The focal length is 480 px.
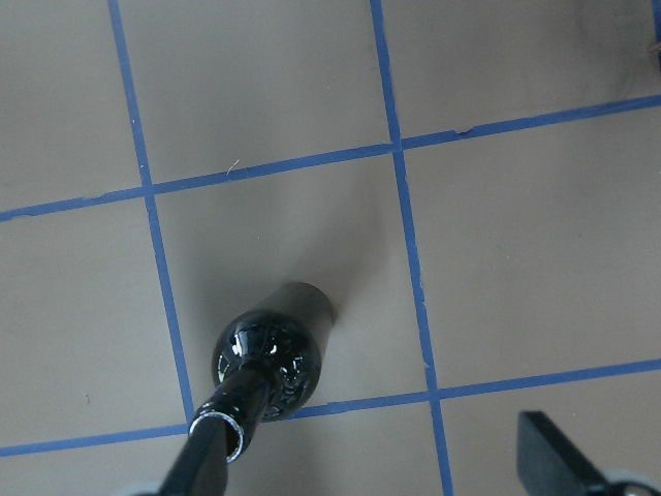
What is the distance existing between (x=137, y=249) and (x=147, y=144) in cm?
10.2

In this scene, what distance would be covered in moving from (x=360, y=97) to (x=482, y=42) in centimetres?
11.9

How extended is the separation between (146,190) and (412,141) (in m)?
0.258

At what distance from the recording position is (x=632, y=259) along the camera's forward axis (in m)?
0.434

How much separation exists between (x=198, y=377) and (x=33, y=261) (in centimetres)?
20.1

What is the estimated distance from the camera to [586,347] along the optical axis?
1.455 ft

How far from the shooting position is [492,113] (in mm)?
432

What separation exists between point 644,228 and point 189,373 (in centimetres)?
45.0

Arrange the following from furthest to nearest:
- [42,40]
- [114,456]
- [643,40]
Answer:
1. [114,456]
2. [42,40]
3. [643,40]

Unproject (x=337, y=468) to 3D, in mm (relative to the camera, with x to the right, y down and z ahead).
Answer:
(0, 220, 470)

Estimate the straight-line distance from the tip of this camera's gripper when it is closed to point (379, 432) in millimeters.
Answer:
329

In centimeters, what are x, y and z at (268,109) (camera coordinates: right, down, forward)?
(-6.4, -12.7, 44.5)

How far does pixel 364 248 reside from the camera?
0.450m

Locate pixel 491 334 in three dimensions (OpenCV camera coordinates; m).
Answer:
(0.145, 0.084, 0.448)

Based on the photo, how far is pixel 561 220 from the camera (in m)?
0.436

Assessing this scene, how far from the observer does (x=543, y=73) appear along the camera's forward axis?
1.398ft

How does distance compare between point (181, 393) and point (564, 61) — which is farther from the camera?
point (181, 393)

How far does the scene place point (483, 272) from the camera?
444 mm

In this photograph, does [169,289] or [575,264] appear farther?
[169,289]

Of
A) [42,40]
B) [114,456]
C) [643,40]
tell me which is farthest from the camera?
[114,456]

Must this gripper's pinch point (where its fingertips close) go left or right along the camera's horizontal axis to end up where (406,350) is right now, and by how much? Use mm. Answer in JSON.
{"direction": "right", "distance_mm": 56}

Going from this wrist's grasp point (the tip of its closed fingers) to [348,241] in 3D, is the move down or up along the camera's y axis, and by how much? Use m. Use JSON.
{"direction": "up", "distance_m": 0.063}

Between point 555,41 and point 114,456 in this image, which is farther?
point 114,456

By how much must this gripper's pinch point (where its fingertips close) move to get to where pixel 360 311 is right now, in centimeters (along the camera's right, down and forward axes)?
(1.2, 0.4, 29.5)

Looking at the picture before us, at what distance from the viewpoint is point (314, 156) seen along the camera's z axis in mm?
446

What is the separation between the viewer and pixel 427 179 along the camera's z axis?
1.445 feet

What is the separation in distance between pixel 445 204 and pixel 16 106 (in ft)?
1.392
